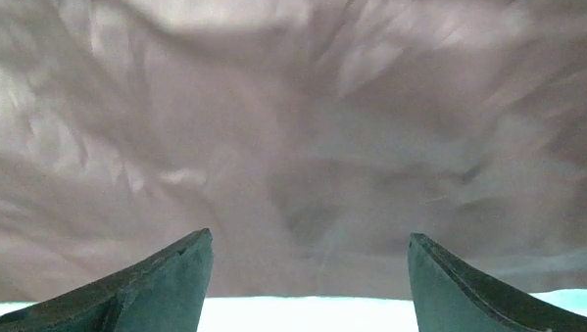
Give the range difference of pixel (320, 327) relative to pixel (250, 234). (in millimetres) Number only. 39
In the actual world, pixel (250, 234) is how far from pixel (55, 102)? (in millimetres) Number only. 100
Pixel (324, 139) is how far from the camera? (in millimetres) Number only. 182
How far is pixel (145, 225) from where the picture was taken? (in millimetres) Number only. 208
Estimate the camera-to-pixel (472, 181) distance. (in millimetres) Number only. 195
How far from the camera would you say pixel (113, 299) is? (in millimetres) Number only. 87
